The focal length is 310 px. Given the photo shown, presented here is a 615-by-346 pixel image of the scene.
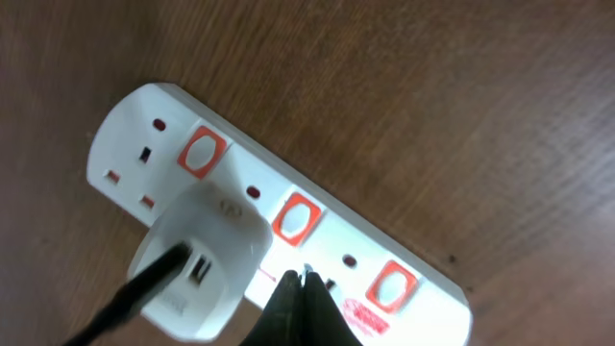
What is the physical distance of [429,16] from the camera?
13.6 centimetres

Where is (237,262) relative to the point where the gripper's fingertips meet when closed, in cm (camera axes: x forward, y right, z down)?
(2.4, -2.5, 0.0)

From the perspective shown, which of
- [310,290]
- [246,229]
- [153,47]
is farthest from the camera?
[153,47]

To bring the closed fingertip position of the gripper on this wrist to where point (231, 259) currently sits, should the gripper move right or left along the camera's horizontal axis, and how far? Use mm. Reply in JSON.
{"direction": "left", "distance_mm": 28}

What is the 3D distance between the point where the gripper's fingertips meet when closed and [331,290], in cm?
5.9

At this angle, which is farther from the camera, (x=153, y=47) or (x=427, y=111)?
(x=153, y=47)

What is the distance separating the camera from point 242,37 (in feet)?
0.509

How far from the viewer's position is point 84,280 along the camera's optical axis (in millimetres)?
220

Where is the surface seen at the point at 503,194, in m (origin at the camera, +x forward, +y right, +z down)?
(0.148, 0.095, 0.011)

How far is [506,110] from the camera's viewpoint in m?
0.139

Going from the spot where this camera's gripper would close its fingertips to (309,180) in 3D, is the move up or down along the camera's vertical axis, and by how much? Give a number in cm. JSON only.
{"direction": "up", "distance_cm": 3.1}

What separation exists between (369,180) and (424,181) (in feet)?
0.087

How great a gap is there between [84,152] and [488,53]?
229mm

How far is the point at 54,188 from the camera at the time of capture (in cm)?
20.5

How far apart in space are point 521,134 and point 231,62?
0.467 ft

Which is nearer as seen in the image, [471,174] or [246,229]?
[246,229]

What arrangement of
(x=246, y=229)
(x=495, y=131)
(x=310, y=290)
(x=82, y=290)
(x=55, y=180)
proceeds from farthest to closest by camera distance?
1. (x=82, y=290)
2. (x=55, y=180)
3. (x=495, y=131)
4. (x=246, y=229)
5. (x=310, y=290)

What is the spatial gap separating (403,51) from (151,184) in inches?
5.37

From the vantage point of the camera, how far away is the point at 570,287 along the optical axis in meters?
0.152

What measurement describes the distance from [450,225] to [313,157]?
77 millimetres

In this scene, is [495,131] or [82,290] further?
[82,290]

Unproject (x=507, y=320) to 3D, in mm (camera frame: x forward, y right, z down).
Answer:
(162, 107, 78)

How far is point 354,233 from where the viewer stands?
0.144m

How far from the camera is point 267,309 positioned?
0.225ft

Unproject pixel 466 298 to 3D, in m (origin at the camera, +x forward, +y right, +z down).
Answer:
(0.163, 0.085, 0.067)

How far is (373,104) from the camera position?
5.90 inches

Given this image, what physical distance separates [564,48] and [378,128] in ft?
0.269
